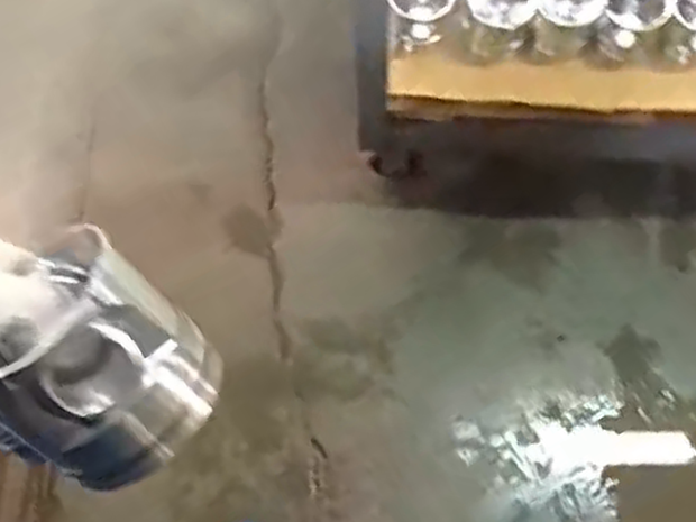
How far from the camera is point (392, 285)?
1458 millimetres

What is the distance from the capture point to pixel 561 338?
1.377 metres

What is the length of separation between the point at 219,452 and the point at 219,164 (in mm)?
537

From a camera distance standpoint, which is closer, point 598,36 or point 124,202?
point 598,36

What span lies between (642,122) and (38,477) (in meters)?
1.065

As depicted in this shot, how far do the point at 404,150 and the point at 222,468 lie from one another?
0.602 meters

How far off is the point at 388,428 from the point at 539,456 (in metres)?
0.247

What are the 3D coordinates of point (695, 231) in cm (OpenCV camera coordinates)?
(61.6, -5.0, 146.3)

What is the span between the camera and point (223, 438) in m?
1.310

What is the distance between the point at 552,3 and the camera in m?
1.216

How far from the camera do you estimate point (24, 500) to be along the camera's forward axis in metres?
1.235

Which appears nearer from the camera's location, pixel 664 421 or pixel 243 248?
pixel 664 421

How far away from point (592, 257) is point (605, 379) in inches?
8.54

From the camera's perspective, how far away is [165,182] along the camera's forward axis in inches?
59.59

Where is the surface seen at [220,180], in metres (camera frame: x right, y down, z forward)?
(-0.233, -0.146, 1.528)

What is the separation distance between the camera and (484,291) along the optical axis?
56.27 inches

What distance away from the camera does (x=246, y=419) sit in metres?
1.331

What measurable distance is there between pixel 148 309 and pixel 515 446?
3.438 ft

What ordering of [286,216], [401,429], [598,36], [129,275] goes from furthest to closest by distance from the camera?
1. [286,216]
2. [401,429]
3. [598,36]
4. [129,275]

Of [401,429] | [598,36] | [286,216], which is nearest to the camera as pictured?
[598,36]

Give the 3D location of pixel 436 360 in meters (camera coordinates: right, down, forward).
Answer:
(0.150, 0.170, 1.390)

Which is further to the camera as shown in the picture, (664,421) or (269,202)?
(269,202)

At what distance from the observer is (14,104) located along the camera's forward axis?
1797mm
